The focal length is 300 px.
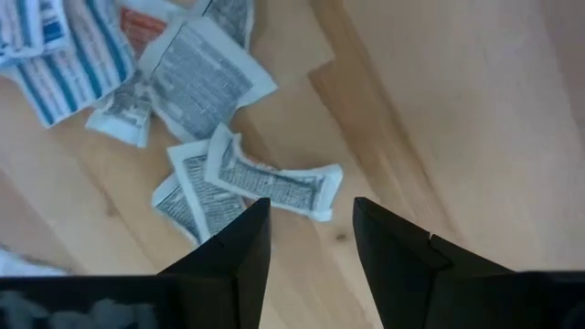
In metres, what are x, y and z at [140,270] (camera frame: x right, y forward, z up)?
(-0.084, 0.164, -0.060)

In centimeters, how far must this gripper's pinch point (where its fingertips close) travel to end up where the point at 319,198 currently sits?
2.4

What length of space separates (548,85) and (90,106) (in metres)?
0.183

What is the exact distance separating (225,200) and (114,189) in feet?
0.197

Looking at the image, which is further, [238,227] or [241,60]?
[241,60]

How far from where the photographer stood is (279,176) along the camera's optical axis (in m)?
0.132

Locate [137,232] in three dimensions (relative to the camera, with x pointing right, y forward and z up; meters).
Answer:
(-0.081, 0.156, -0.037)

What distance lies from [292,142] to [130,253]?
0.362 ft

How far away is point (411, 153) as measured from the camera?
124 mm

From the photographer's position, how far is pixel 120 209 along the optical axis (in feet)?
0.501

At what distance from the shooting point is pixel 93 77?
0.402 feet

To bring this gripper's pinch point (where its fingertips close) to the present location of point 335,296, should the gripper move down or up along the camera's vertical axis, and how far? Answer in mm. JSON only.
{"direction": "down", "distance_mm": 50}

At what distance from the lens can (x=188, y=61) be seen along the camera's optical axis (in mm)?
119

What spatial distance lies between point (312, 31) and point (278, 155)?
2.07 inches

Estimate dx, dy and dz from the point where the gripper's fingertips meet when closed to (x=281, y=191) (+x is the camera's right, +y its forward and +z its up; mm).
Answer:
(-15, 25, 6)

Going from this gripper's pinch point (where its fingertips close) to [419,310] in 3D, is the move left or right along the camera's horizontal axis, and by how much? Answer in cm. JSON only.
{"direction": "right", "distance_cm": 1.8}

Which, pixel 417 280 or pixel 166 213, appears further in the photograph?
pixel 166 213

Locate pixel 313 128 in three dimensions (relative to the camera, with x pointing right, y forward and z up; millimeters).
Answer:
(10, 126, 15)

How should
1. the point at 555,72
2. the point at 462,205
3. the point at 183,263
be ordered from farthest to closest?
the point at 462,205, the point at 555,72, the point at 183,263

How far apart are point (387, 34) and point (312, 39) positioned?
28 mm

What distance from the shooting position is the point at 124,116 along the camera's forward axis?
0.127 meters

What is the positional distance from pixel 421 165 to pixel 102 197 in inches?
6.10

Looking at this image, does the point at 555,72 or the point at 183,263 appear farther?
the point at 555,72

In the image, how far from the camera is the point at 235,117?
0.420ft

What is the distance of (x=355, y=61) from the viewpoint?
0.116 metres

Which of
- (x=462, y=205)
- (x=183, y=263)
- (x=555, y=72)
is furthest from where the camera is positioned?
(x=462, y=205)

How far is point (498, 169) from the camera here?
12.1 centimetres
